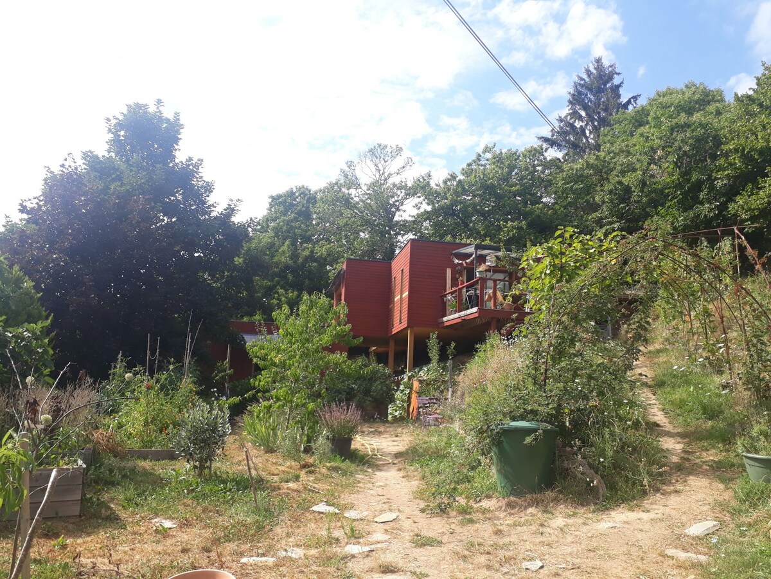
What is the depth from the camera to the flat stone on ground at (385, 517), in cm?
589.1
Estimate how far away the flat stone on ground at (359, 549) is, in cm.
478.5
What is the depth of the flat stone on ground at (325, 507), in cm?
619.9
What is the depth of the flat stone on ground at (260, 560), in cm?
440.6
